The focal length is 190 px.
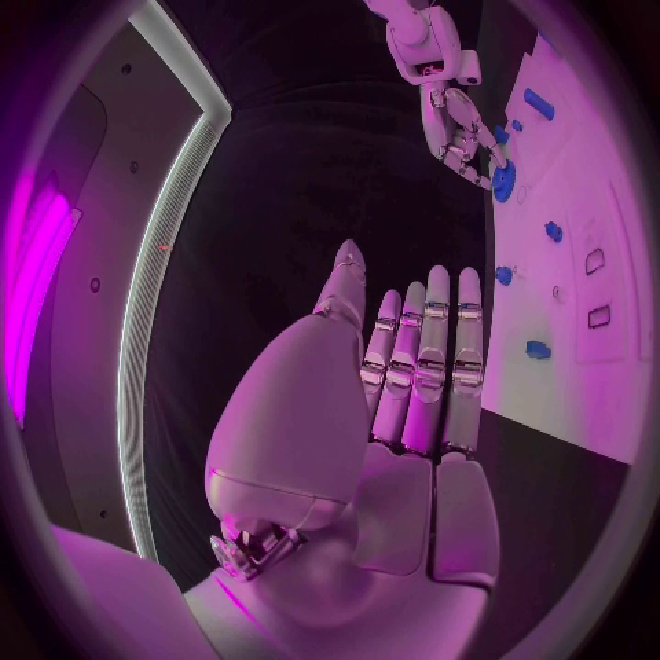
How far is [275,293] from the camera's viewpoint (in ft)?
2.031

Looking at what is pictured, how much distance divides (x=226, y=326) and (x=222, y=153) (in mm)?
1259

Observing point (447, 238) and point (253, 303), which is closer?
point (447, 238)

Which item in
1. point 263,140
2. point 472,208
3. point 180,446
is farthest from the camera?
point 263,140

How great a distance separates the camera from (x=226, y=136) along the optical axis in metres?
1.158

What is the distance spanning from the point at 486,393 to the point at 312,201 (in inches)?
27.63

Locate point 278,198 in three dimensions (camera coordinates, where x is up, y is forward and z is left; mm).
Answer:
(448, 711, 235)

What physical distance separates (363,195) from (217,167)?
1.196 m

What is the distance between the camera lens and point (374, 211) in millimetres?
563

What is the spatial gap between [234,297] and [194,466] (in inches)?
24.58

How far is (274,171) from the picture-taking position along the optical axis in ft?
2.519

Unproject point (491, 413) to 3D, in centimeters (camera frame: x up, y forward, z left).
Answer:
(-9.0, 19.1, -21.4)

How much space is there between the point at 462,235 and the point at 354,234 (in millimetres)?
340

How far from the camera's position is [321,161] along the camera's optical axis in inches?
26.89

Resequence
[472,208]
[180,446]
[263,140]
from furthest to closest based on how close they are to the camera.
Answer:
[263,140]
[180,446]
[472,208]

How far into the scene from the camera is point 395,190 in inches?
21.82

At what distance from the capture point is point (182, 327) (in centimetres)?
76.7

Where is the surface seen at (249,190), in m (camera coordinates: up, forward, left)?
(0.564, 0.798, 0.424)

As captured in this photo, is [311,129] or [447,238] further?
[311,129]

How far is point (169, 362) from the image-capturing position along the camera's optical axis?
758 millimetres

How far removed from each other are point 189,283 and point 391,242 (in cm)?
98.2

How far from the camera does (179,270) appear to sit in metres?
0.886

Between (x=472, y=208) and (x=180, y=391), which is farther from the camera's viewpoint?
(x=180, y=391)
